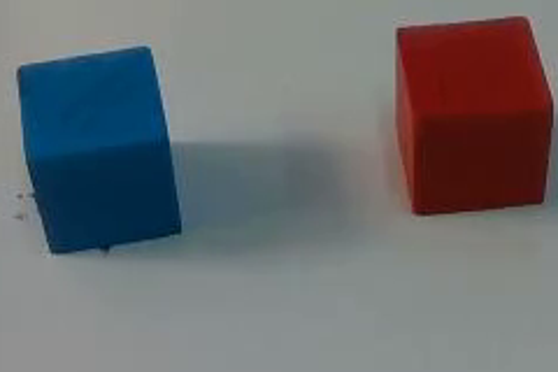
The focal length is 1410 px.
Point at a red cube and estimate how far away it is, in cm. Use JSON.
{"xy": [473, 115], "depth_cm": 49.1}
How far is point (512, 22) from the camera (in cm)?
51.6
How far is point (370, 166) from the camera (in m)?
0.549
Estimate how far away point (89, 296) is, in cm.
51.1
